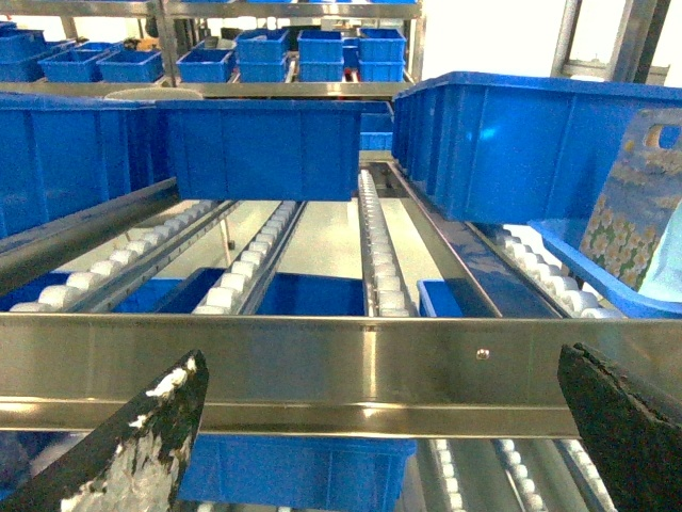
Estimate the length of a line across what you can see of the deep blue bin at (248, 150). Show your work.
True size: about 32.5 cm
Endpoints: (168, 150), (358, 150)
Size in pixels = 358 - 168 = 190 px
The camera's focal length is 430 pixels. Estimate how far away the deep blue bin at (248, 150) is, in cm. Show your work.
Depth = focal length * true size / size in pixels = 430 * 32.5 / 190 = 73.6 cm
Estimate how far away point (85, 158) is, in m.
0.585
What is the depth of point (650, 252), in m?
0.348
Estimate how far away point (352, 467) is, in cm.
70.7
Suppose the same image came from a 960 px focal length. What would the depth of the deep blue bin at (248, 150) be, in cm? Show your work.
Depth = focal length * true size / size in pixels = 960 * 32.5 / 190 = 164.2 cm
